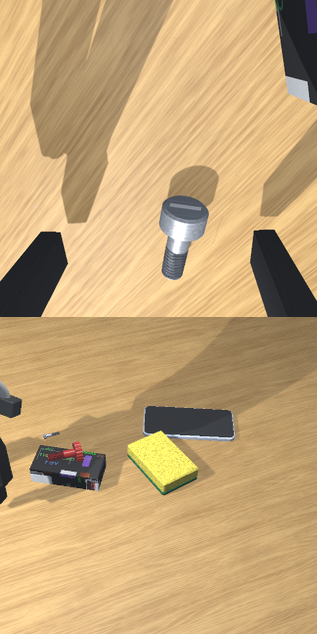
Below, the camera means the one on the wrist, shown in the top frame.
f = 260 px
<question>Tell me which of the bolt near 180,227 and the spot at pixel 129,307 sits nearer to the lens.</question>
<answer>bolt near 180,227</answer>
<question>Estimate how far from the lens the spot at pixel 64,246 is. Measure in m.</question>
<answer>0.128</answer>
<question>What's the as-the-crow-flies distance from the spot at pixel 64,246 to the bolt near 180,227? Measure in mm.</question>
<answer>62</answer>
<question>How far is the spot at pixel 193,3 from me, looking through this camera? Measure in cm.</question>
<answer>8.6</answer>
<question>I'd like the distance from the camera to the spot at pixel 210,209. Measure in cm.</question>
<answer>11.6</answer>
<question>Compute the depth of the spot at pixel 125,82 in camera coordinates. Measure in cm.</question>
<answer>9.7</answer>
